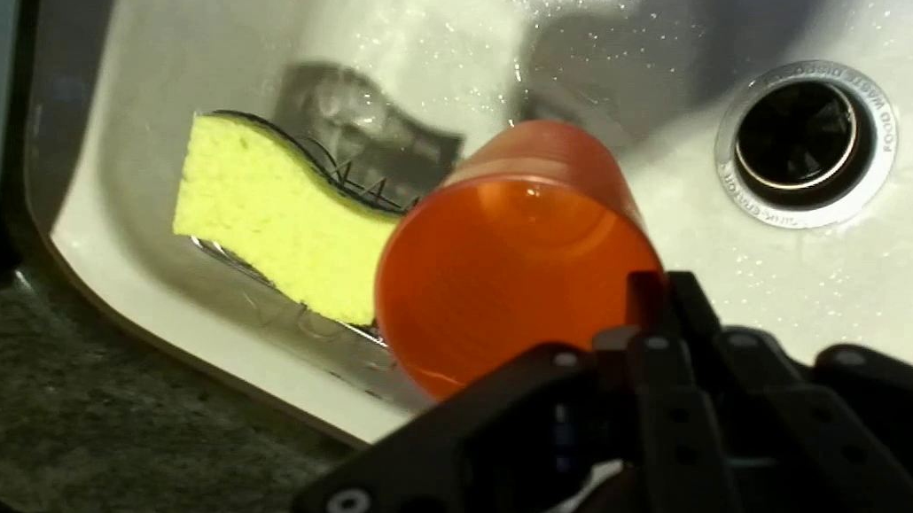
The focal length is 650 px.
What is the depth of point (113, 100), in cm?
31.2
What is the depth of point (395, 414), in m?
0.344
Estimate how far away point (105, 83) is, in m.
0.304
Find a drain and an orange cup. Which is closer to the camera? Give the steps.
Drain: at (808, 128), depth ≈ 43.8 cm
Orange cup: at (458, 279), depth ≈ 20.6 cm
Depths: 20.6 < 43.8
Closer to the camera: orange cup
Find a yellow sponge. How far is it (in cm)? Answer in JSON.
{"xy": [261, 204], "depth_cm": 32.3}
